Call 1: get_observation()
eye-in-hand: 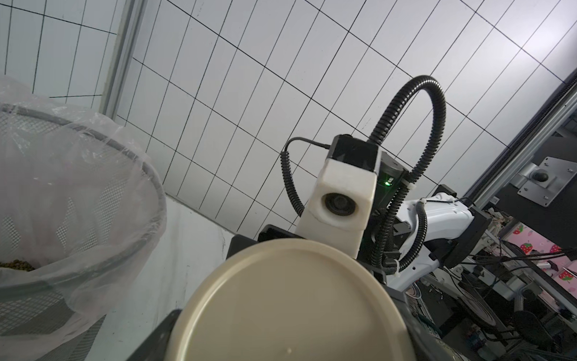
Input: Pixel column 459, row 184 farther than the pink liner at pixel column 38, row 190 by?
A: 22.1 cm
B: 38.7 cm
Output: B
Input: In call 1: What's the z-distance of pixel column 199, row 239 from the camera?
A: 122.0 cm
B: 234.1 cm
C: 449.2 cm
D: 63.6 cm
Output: D
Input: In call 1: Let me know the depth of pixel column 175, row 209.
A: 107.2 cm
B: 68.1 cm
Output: B
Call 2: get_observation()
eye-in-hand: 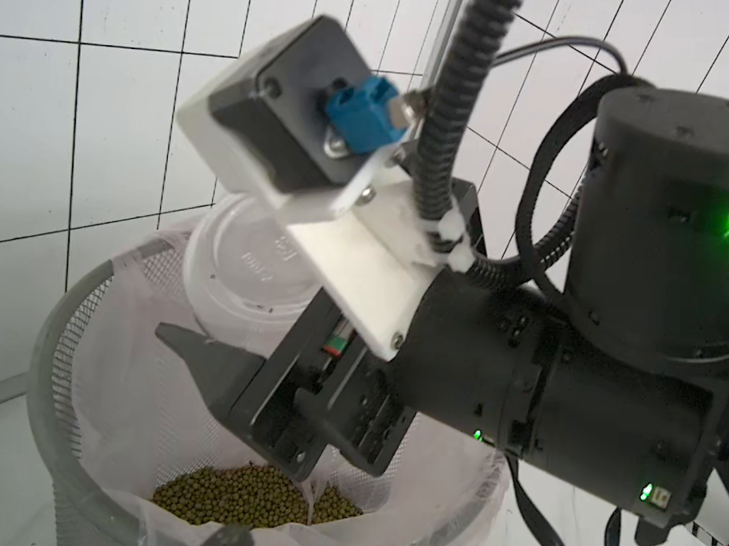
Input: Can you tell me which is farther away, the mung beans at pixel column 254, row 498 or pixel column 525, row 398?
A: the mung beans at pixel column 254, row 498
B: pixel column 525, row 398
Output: A
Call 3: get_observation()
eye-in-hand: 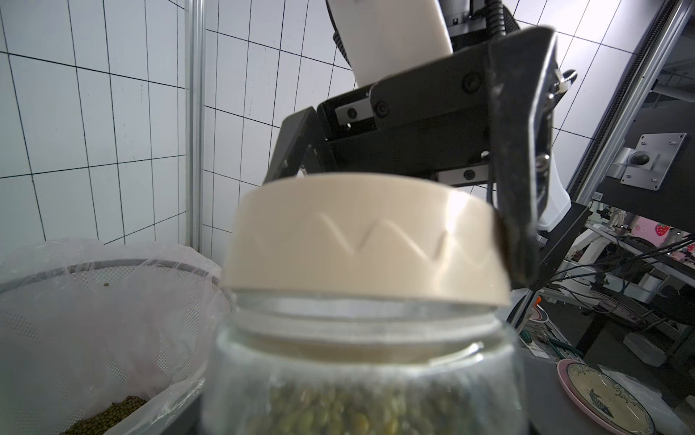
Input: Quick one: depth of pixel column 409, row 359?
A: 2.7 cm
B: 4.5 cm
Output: B
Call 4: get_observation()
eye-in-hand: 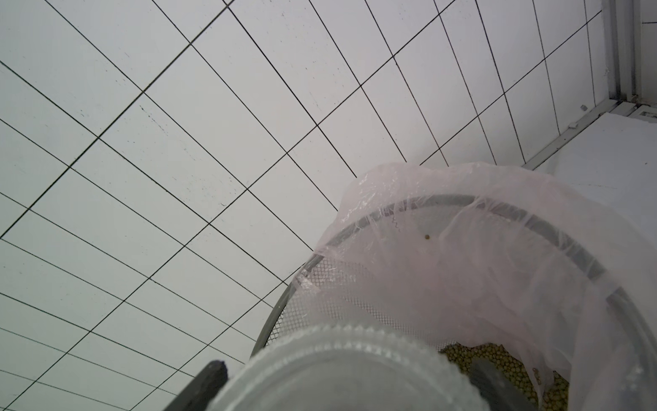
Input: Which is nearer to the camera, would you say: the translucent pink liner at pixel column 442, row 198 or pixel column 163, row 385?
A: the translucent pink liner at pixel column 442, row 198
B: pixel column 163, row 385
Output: A
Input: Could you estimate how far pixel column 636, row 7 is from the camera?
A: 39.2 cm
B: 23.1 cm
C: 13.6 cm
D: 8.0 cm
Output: A
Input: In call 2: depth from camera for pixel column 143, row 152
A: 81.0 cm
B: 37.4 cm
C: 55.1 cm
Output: C
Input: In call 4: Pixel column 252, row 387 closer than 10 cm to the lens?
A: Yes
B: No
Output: A
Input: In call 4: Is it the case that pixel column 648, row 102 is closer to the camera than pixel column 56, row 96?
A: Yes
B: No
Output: B
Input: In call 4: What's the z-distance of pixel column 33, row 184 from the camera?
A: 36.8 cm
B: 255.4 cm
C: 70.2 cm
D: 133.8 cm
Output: A
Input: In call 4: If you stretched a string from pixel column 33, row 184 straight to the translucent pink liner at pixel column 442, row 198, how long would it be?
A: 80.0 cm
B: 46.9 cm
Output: B
